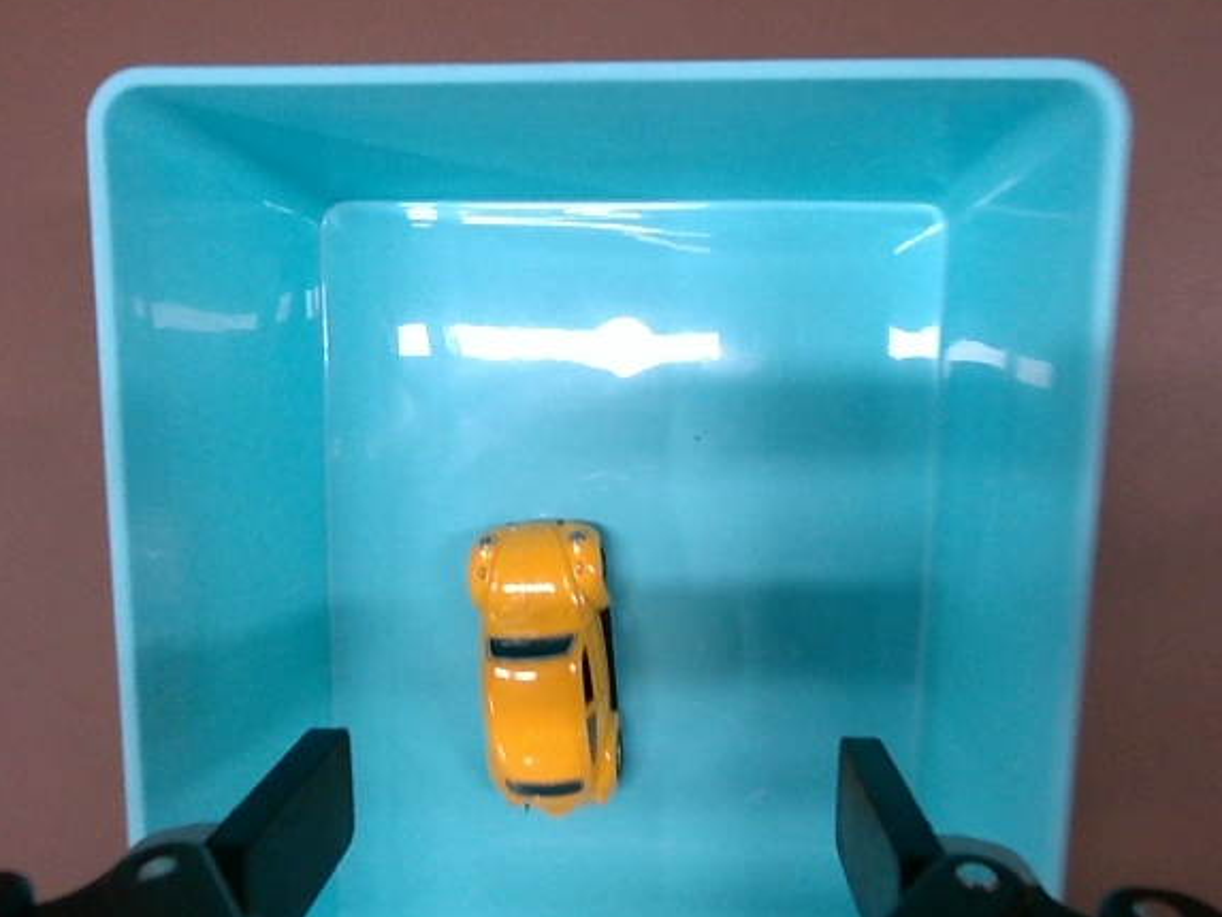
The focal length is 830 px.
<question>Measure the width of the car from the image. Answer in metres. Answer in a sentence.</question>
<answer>That'd be about 0.045 metres.</answer>
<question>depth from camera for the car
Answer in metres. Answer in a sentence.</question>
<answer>That's 0.273 metres.</answer>
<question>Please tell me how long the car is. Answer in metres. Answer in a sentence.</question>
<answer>It's 0.103 metres long.</answer>
